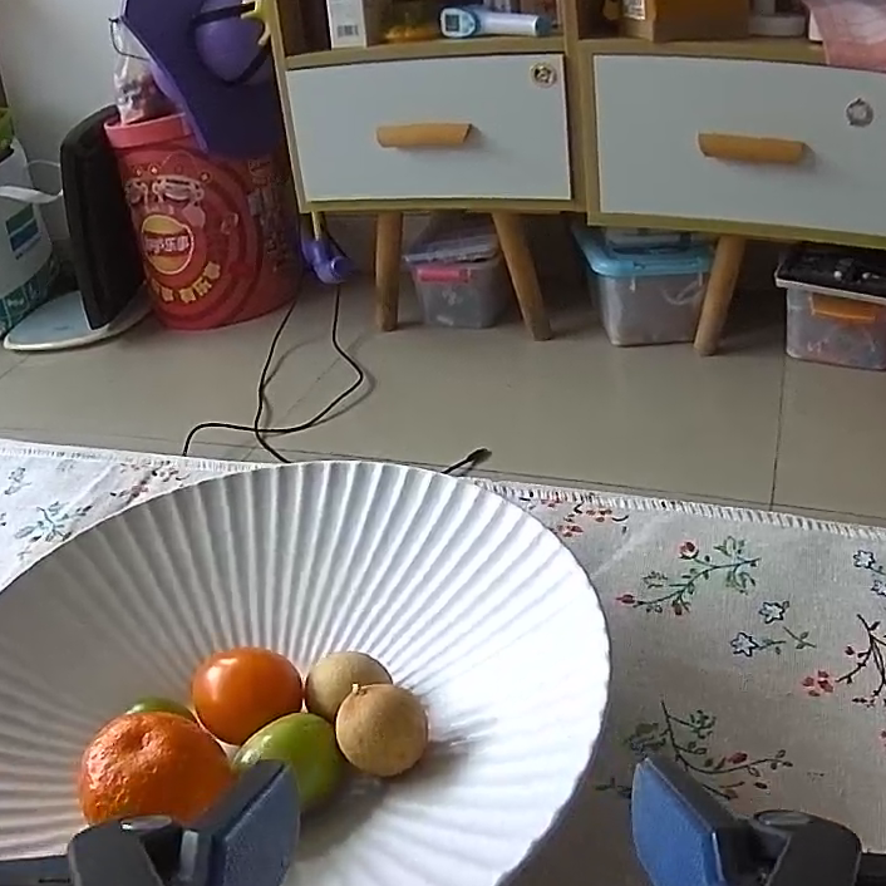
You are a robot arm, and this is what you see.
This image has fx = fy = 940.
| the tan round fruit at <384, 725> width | 0.025 m |
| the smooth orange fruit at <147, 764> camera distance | 0.218 m |
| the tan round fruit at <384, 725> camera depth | 0.241 m |
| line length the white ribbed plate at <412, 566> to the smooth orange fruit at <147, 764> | 0.117 m |
